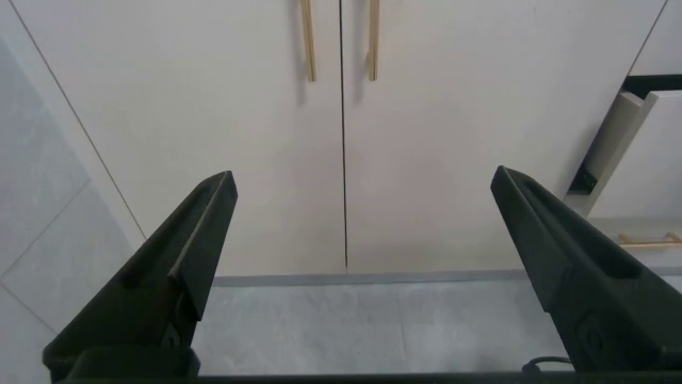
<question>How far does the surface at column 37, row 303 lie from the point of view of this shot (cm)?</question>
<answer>About 49.2cm.</answer>
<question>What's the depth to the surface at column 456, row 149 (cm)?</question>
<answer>About 57.7cm.</answer>
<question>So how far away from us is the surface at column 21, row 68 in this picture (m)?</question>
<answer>About 0.469m.</answer>
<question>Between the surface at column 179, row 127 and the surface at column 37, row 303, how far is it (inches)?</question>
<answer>About 12.9in.</answer>
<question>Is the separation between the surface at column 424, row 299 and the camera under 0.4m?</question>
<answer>No.</answer>
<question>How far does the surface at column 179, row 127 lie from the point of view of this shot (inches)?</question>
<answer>About 21.1in.</answer>
